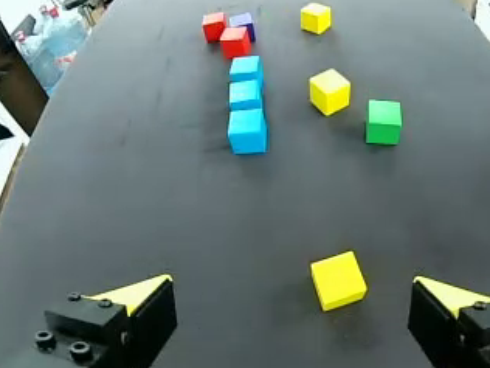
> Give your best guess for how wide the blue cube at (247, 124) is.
1.3 inches
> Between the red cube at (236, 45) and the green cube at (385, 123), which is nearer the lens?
The green cube
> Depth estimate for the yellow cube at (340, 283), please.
8.0 inches
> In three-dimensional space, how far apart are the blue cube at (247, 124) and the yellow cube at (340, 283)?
6.3 inches
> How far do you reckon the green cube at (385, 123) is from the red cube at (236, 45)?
8.5 inches
